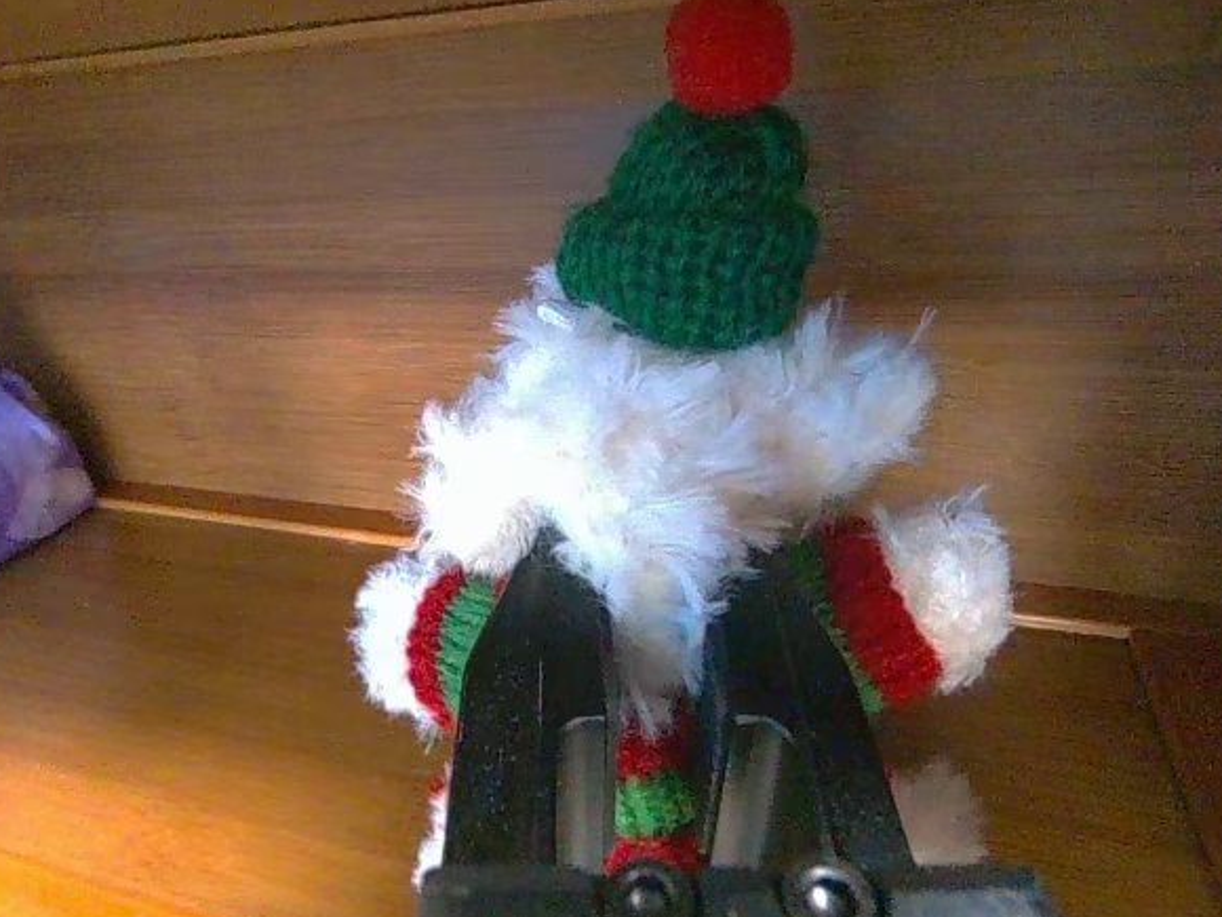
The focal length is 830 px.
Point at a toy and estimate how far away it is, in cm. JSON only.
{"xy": [694, 426], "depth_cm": 9.5}
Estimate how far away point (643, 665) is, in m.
0.089
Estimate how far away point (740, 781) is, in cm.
7.8
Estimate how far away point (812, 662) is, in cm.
8.0
